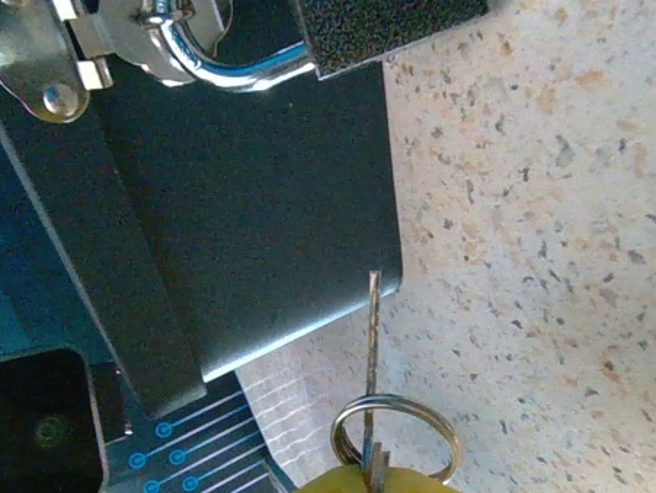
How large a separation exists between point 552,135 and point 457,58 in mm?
25

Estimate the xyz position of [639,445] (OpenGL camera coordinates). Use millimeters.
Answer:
(56, -36, -96)

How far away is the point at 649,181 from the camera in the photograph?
0.08 metres

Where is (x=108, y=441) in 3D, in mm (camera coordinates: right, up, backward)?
(-61, -54, -158)

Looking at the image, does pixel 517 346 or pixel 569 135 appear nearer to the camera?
pixel 569 135

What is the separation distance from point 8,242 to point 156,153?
570 millimetres

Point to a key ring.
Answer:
(396, 437)

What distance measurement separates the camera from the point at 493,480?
15.3 centimetres

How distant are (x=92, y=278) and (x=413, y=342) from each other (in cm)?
9.2

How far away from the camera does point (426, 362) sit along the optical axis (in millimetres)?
164

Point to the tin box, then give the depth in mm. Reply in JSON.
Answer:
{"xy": [253, 211], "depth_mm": 124}

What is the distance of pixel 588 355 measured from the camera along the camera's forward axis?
100 millimetres

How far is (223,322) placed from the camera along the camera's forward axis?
13.0 cm

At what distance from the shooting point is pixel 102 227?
10.8 centimetres

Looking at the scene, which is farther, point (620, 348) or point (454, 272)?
point (454, 272)

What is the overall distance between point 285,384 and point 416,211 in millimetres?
255

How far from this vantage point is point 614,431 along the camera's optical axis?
0.330ft

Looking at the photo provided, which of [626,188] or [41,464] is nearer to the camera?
[626,188]

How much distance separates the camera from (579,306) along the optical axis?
0.10 meters
